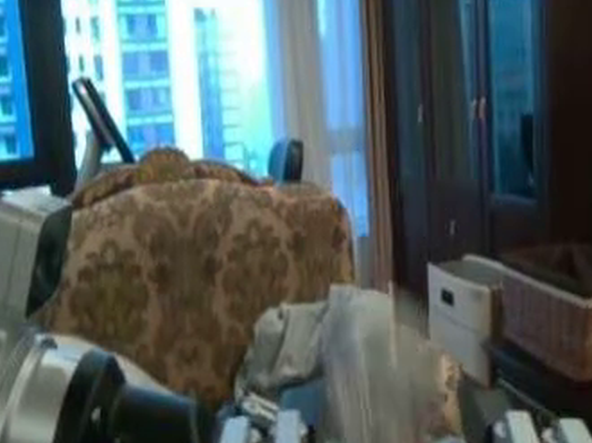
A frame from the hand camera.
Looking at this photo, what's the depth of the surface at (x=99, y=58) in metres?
3.49

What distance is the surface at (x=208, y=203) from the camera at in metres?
1.54

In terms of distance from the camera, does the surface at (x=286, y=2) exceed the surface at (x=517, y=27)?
Yes.

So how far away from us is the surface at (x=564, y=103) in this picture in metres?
2.14

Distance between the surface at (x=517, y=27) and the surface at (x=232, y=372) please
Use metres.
1.59

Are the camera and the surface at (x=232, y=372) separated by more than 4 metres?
No.

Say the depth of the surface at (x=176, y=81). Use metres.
3.61

